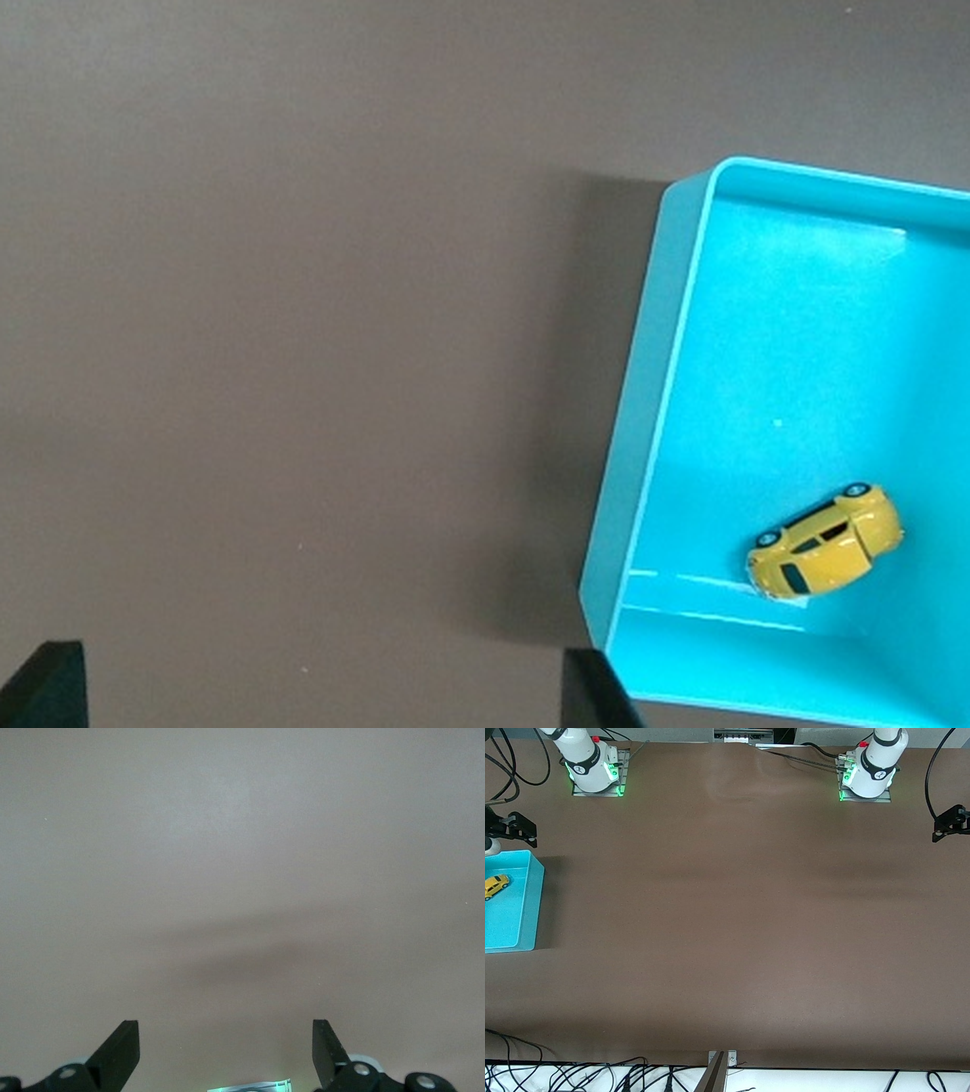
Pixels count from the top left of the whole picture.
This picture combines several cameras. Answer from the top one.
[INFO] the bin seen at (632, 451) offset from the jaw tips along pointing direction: 33.0 cm.
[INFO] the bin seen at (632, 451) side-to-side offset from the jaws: 16.5 cm right.
